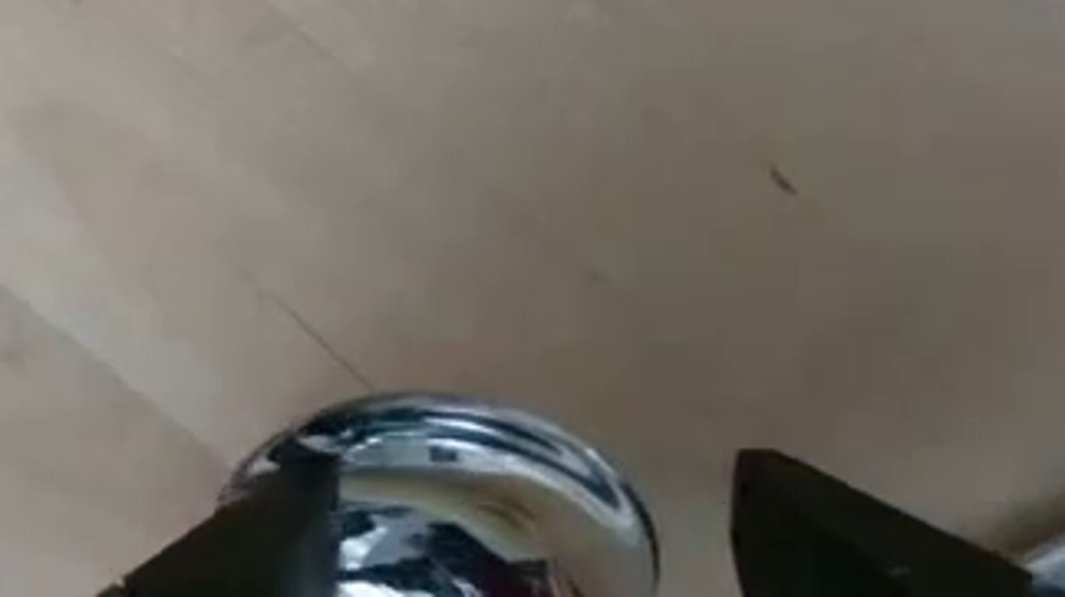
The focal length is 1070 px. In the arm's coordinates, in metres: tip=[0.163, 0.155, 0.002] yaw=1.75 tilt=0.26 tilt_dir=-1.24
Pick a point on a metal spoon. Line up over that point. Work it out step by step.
Metal spoon: at (453, 549)
Where the gripper would land: (537, 485)
Error right in the image ~ -0.009 m
Error up in the image ~ -0.009 m
Image right, in the arm's axes = (cos(yaw), sin(yaw)) = (cos(1.75), sin(1.75)) = (-0.178, 0.984)
Image up, in the arm's axes = (-sin(yaw), cos(yaw)) = (-0.984, -0.178)
Move = error right * image right + error up * image up = -0.009 * (-0.178, 0.984) + (-0.009) * (-0.984, -0.178) = (0.010, -0.007) m
New position = tip + move = (0.163, 0.155) + (0.010, -0.007) = (0.173, 0.148) m
Length of the move = sqrt(0.010**2 + (-0.007)**2) = 0.012 m
Lined up before moving (within 0.02 m)? 0.012 < 0.02, so yes
